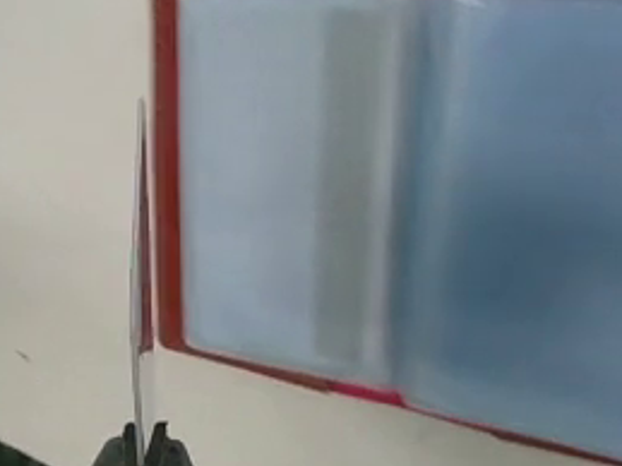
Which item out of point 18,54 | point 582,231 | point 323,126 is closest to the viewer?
point 582,231

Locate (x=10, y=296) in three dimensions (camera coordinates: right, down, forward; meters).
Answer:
(-0.100, 0.021, 0.303)

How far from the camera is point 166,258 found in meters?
0.263

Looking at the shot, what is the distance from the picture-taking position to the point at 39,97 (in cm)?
27.8

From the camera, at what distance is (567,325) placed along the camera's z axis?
0.692 ft

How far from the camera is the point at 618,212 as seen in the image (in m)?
0.202

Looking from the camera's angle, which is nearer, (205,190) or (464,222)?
(464,222)

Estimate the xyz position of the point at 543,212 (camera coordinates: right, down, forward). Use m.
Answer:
(0.048, -0.004, 0.209)

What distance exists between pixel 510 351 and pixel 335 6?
0.287 ft

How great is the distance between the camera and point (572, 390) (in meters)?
0.213

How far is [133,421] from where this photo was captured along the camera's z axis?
284mm

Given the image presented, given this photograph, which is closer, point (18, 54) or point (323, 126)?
point (323, 126)

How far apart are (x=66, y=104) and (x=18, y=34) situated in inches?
1.02

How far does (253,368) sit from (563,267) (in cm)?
9.2

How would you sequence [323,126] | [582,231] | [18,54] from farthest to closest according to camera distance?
[18,54]
[323,126]
[582,231]

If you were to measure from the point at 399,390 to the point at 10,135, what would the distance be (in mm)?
143

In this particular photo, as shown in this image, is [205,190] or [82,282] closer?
[205,190]

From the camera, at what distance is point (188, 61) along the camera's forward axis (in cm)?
24.3

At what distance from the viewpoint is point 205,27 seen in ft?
0.782

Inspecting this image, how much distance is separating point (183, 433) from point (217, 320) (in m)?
0.047

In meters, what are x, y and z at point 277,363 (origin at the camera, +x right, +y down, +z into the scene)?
(-0.009, 0.035, 0.251)

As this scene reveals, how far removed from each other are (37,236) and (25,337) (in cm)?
3.7

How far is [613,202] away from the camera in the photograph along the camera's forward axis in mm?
201
